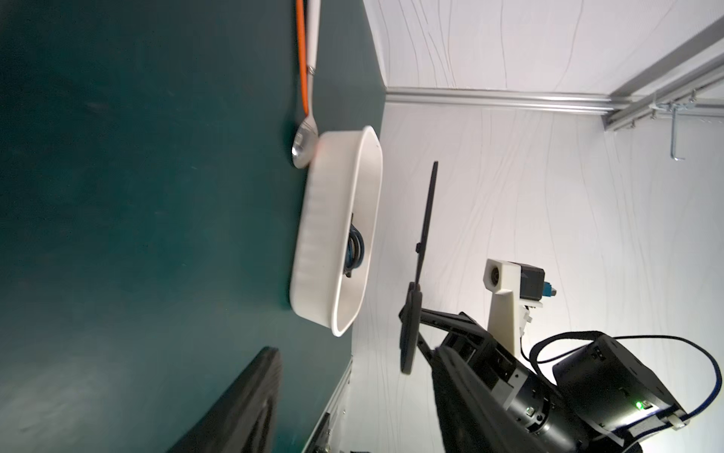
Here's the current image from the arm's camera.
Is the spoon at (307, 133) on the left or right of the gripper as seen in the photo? Left
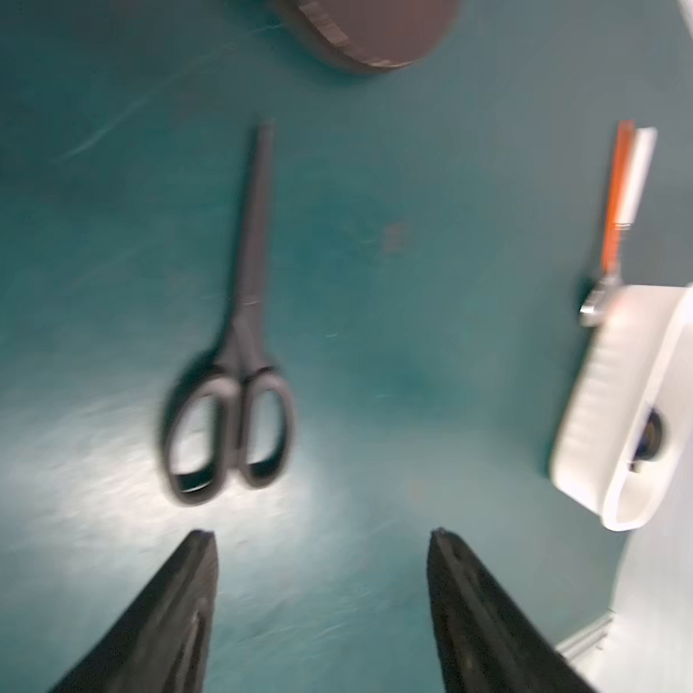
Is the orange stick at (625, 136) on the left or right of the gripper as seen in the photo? Right
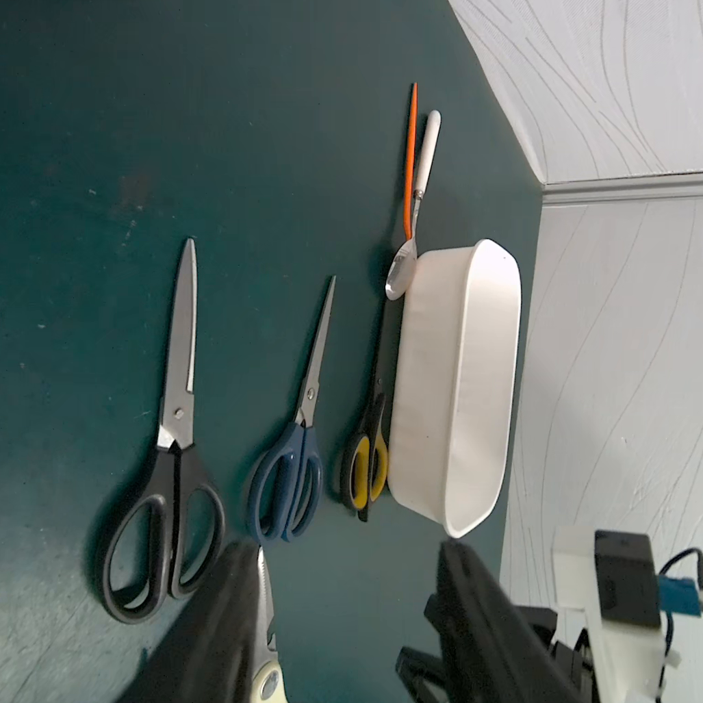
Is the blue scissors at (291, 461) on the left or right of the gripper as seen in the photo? Left
